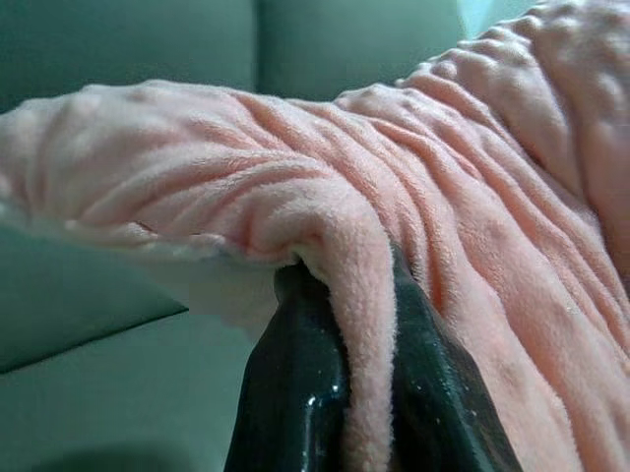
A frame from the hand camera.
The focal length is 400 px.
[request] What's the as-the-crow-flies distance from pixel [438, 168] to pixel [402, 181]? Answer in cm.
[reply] 1.9 centimeters.
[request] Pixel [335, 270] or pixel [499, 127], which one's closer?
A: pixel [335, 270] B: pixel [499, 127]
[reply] A
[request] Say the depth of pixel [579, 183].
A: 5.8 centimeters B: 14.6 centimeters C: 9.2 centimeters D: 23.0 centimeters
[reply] B
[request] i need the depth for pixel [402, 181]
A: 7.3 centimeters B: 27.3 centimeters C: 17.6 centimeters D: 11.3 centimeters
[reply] D
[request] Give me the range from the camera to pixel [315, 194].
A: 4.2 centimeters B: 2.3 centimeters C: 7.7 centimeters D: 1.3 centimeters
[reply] C
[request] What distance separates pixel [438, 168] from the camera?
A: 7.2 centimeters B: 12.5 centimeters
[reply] B
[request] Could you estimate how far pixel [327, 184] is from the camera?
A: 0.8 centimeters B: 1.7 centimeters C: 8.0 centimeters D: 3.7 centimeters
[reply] C
